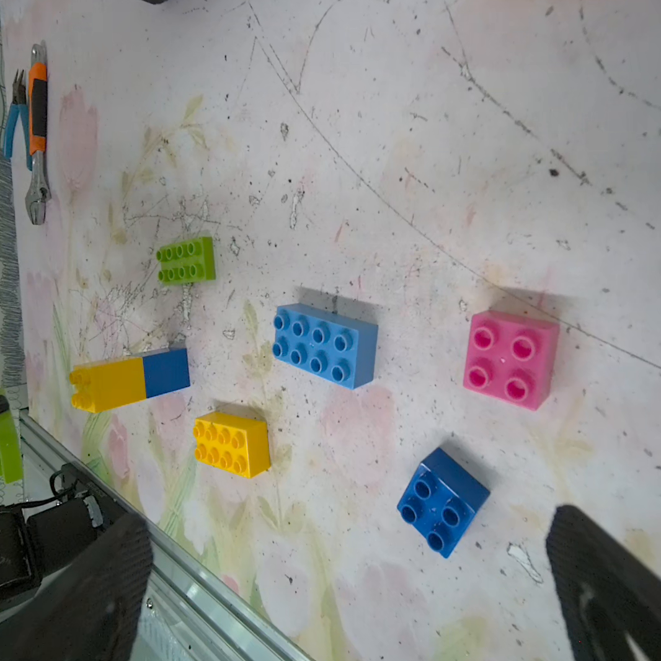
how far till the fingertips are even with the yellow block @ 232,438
approx. 0.160 m
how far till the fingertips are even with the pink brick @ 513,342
approx. 0.081 m
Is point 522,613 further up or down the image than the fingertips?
down
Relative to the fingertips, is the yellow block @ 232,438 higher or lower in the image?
higher
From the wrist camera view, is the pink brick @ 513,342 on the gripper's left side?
no
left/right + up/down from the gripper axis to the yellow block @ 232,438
0.082 m to the left; 0.128 m down
